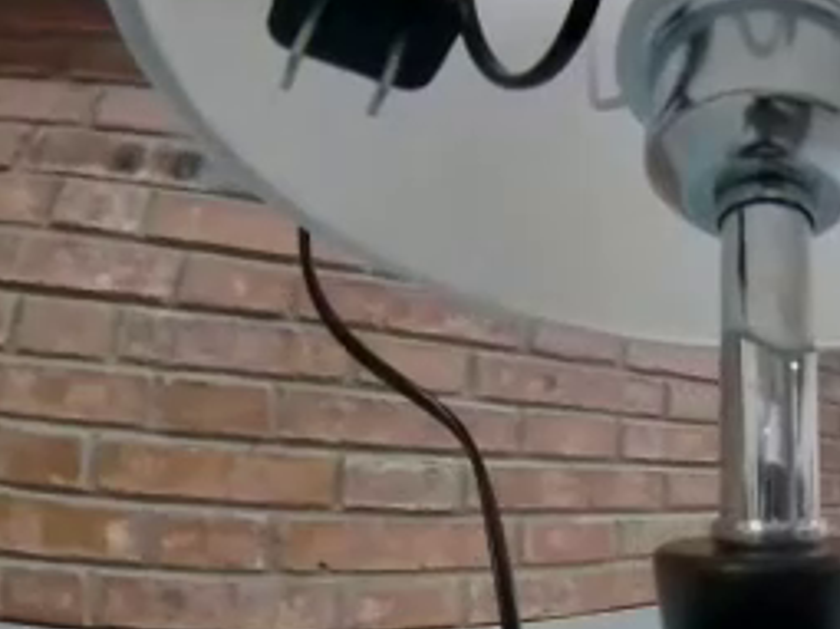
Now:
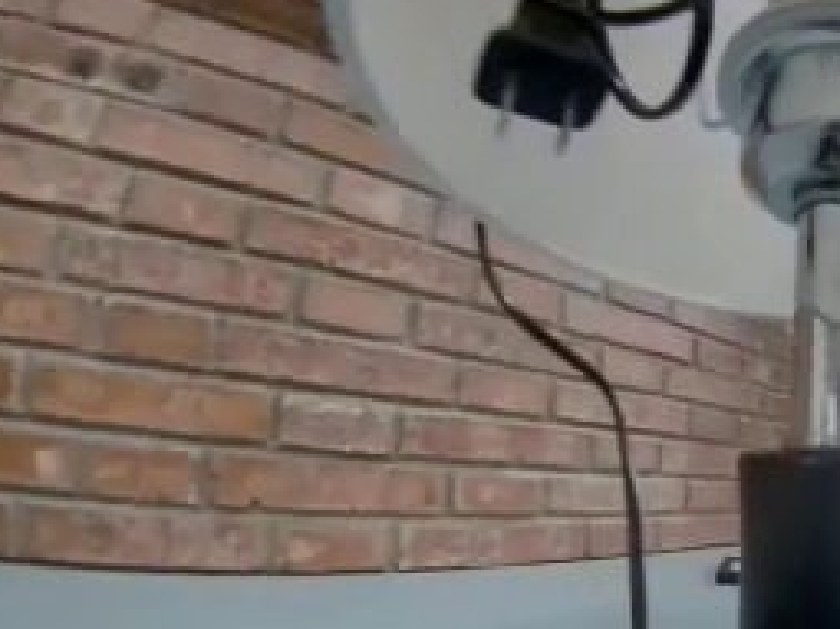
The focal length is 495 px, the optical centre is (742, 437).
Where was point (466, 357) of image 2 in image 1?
[527, 404]
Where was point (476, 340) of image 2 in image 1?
[537, 387]
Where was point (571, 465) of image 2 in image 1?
[644, 506]
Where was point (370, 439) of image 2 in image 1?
[435, 495]
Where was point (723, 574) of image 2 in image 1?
hidden
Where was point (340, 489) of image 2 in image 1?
[409, 545]
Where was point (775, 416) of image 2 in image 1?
out of view
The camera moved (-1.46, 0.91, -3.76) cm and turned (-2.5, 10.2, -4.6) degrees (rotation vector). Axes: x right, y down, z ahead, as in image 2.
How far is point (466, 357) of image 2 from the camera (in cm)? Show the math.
In image 1: (527, 404)
Lens distortion: too large to triangulate
Depth ≈ 50.7 cm
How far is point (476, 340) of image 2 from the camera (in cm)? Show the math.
In image 1: (537, 387)
Lens distortion: too large to triangulate
Depth ≈ 51.5 cm
